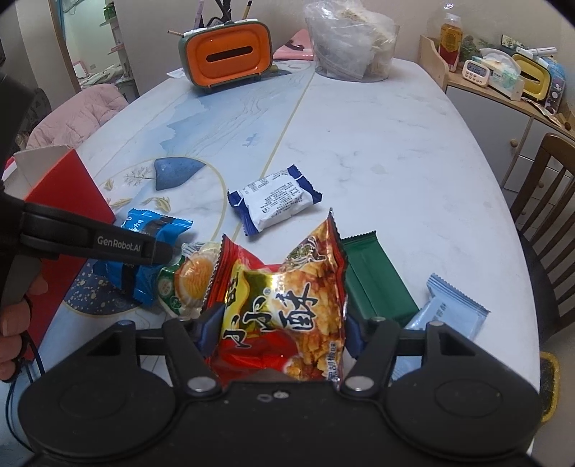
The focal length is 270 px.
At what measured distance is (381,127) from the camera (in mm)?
361

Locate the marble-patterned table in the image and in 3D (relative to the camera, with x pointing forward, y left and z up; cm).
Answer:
(377, 144), at (33.2, -13.0, 13.7)

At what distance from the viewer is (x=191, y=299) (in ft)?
0.60

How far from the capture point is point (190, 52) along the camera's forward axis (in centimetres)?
41.4

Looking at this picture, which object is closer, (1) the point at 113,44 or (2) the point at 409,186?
(2) the point at 409,186

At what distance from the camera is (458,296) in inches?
6.55

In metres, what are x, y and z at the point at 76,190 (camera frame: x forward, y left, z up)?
(0.215, 0.215, 0.057)

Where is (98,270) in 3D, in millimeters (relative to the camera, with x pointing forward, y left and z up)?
(200, 166, -23)

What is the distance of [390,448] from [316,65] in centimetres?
69.3

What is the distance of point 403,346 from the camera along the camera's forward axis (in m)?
0.08

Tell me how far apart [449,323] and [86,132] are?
3.752 ft

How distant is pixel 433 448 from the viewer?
3.3 centimetres

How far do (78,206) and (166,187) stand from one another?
0.380ft

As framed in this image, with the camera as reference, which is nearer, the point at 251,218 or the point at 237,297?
the point at 237,297

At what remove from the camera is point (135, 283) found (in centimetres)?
19.1

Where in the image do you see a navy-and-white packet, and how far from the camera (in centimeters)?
(275, 198), 25.4 centimeters

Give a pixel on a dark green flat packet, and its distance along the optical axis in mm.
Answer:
[374,280], 198 mm

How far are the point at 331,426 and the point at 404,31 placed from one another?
3.373 feet

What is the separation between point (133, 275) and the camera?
0.621 ft

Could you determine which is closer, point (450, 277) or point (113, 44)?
point (450, 277)

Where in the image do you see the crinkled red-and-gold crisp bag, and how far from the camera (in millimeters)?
(284, 302), 117 millimeters

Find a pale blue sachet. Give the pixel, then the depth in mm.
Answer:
(449, 313), 161 mm
